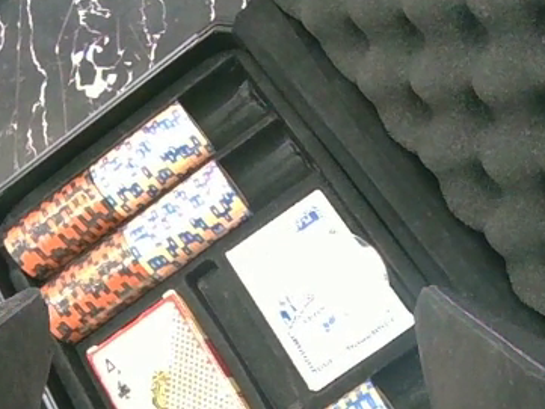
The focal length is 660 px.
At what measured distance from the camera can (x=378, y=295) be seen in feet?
1.14

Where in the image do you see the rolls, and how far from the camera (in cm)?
(133, 255), 36.5 cm

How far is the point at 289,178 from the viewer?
385 millimetres

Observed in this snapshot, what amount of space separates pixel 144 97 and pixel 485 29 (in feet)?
0.66

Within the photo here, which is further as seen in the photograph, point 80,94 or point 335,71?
point 80,94

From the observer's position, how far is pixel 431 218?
0.32 meters

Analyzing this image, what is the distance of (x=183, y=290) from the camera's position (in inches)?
14.81

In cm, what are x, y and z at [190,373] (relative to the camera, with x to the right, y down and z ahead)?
(-4.6, 9.4, 36.1)

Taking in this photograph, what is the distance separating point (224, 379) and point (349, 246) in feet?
0.33

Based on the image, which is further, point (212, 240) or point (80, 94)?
point (80, 94)

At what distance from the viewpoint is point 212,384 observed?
357 millimetres

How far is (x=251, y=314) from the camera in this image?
1.210 ft

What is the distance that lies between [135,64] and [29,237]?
0.470 ft

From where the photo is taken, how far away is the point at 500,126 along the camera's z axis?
29.1cm

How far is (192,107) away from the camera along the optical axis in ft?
1.32

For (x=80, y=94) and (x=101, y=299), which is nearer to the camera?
(x=101, y=299)

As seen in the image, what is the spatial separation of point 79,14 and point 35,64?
48mm

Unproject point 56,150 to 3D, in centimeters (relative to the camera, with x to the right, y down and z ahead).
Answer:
(-13.0, -3.3, 38.9)
